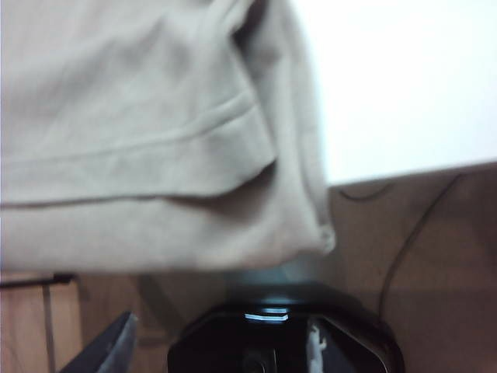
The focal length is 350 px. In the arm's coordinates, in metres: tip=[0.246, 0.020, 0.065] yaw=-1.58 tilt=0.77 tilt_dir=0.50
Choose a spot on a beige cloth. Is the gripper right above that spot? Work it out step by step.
Beige cloth: pixel (159, 126)
Where the gripper would land: (400, 237)
Gap right in the picture: about -0.043 m
Gap up in the picture: about 0.064 m
Picture right, in the arm's axes = (cos(yaw), sin(yaw)) = (cos(-1.58), sin(-1.58)) = (-0.009, -1.000)
Picture up, in the arm's axes = (-sin(yaw), cos(yaw)) = (1.000, -0.009)
Move = gap right * picture right + gap up * picture up = -0.043 * (-0.009, -1.000) + 0.064 * (1.000, -0.009) = (0.064, 0.042) m
Goal = tip + move = (0.246, 0.020) + (0.064, 0.042) = (0.310, 0.062) m
Distance to move = sqrt(0.064^2 + 0.042^2) = 0.077 m
Lined up (within 0.02 m)? 0.077 >= 0.02, so no
